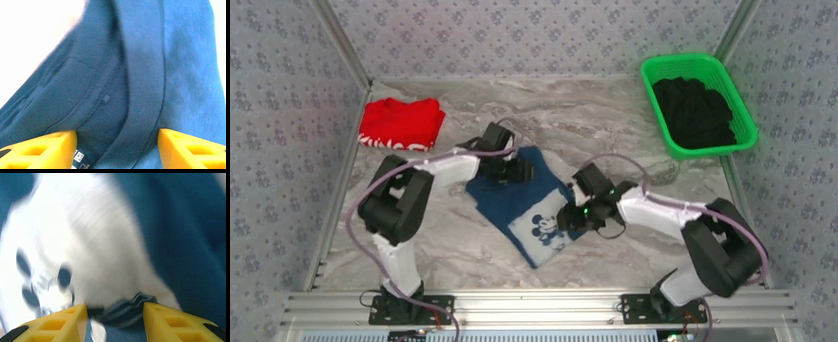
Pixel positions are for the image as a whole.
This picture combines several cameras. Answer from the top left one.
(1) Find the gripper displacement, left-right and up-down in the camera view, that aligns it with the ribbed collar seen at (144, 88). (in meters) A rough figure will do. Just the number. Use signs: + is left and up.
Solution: (-0.02, 0.03)
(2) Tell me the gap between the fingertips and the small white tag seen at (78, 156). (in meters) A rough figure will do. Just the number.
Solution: 0.03
